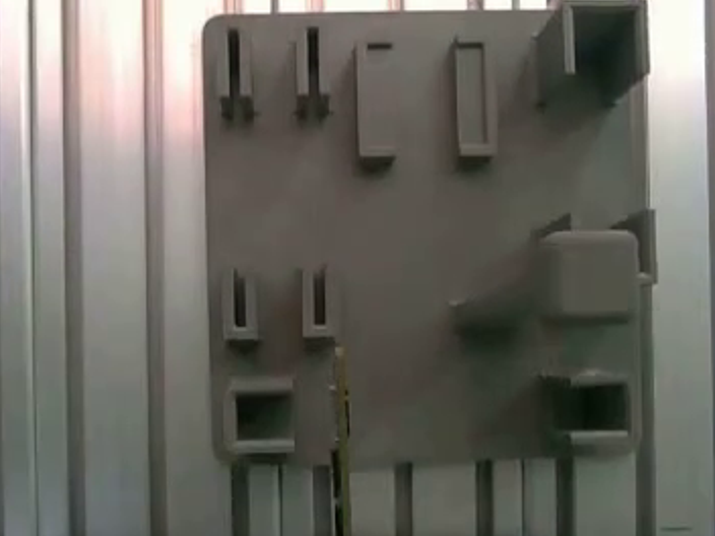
[request] Planning a pinch grasp: is the grey holder block located at (x=594, y=41) narrower than the 10 centimetres finger gap?
A) Yes B) No
[reply] A
[request] The grey holder block located at (x=594, y=41) — depth?
A) 17.5 centimetres B) 37.3 centimetres
[reply] B
